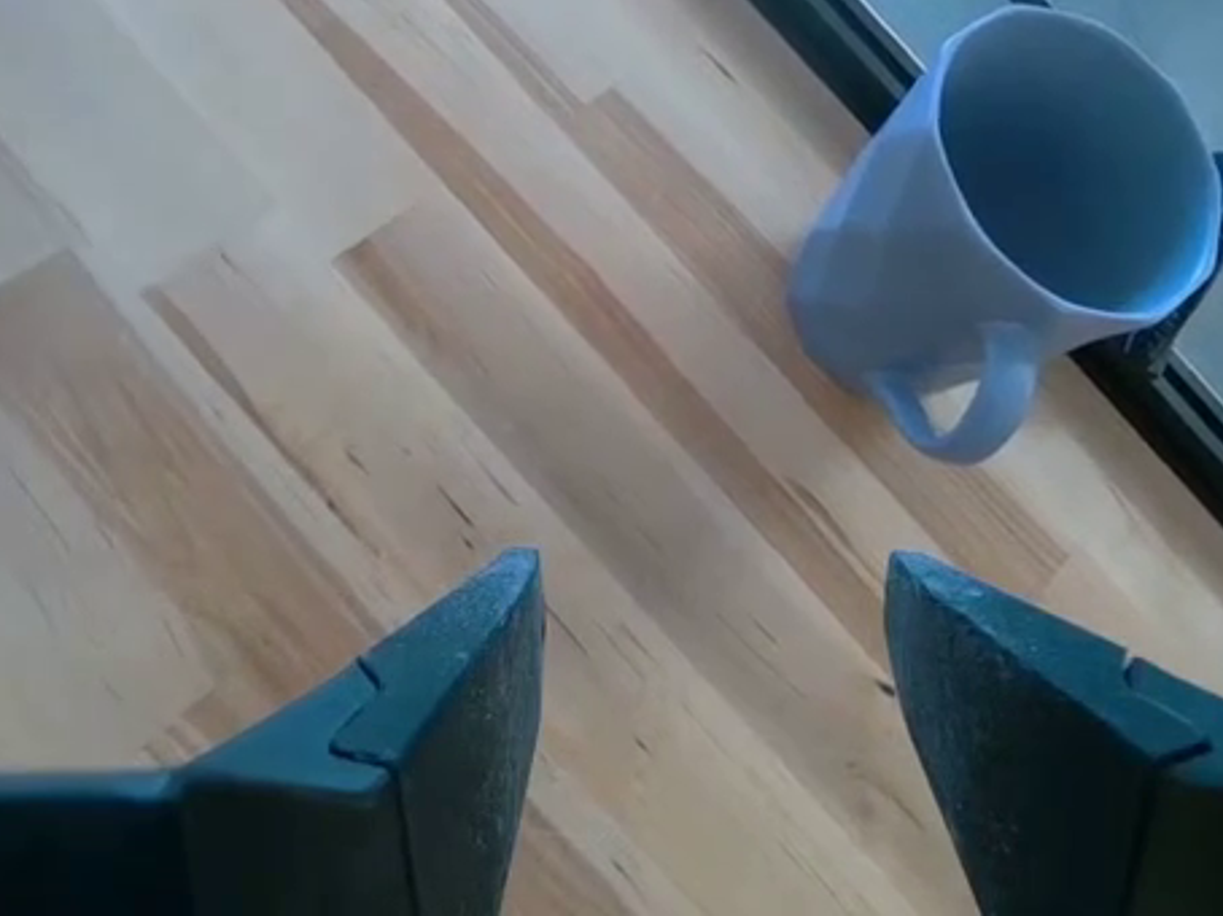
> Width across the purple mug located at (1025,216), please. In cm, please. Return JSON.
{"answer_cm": 8.0}
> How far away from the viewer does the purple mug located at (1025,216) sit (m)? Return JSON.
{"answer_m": 0.270}
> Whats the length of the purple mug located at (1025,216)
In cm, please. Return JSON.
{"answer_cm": 11.5}
